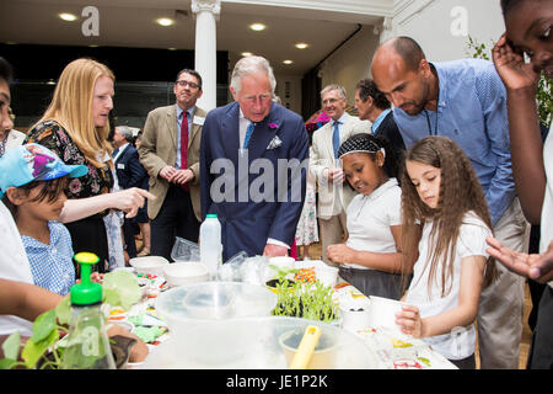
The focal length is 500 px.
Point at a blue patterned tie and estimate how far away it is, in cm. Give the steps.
Position in the image: (336, 138)
Opposite edges: (336, 158), (337, 121)
Apparent span = sqrt((337 - 336)^2 + (158 - 121)^2) = 37 px
Real span: about 27.7 cm
Distance = focal length * real span / apparent span = 500 * 27.7 / 37 = 374.3 cm
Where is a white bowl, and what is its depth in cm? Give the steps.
Position in the image: (184, 273)
Opposite edges: (164, 275), (208, 271)
Apparent span = sqrt((208 - 164)^2 + (275 - 271)^2) = 44 px
Real span: about 15.1 cm
Distance = focal length * real span / apparent span = 500 * 15.1 / 44 = 171.6 cm
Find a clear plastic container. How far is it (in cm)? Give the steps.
Position in the image: (213, 303)
Opposite edges: (156, 309), (275, 297)
Apparent span = sqrt((275 - 156)^2 + (309 - 297)^2) = 120 px
Real span: about 31.6 cm
Distance = focal length * real span / apparent span = 500 * 31.6 / 120 = 131.7 cm
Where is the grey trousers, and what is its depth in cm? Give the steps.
Position in the image: (504, 299)
Opposite edges: (495, 368), (516, 198)
Apparent span = sqrt((516 - 495)^2 + (368 - 198)^2) = 171 px
Real span: about 62.8 cm
Distance = focal length * real span / apparent span = 500 * 62.8 / 171 = 183.6 cm
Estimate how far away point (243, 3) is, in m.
5.350
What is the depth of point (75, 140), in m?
1.993
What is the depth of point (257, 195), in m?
2.319
